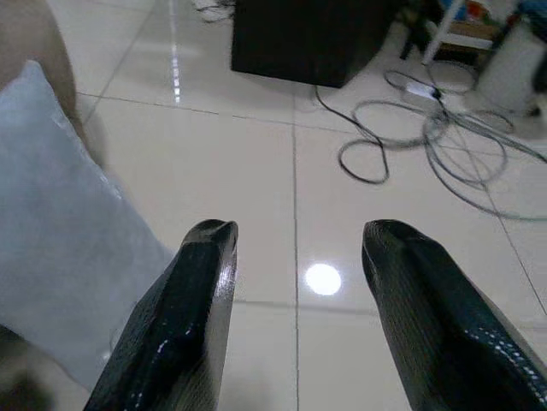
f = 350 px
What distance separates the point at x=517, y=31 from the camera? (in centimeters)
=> It's roughly 105.6 centimeters from the lens.
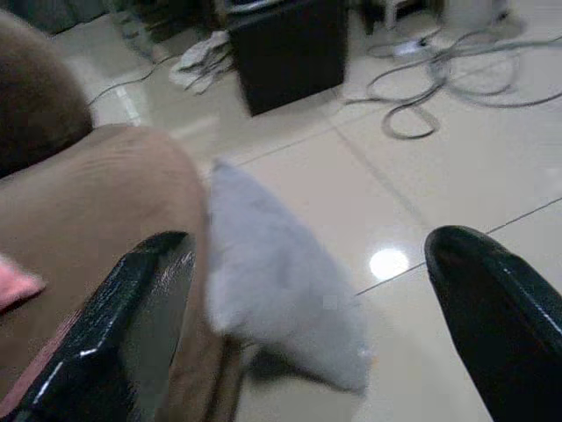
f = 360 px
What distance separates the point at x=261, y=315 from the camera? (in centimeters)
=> It's roughly 39.6 centimeters from the lens.
